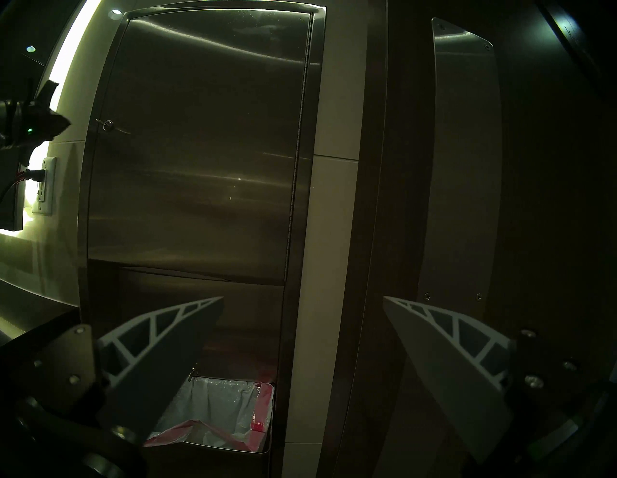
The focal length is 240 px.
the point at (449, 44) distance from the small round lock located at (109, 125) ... 653 mm
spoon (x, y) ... No spoon in this image
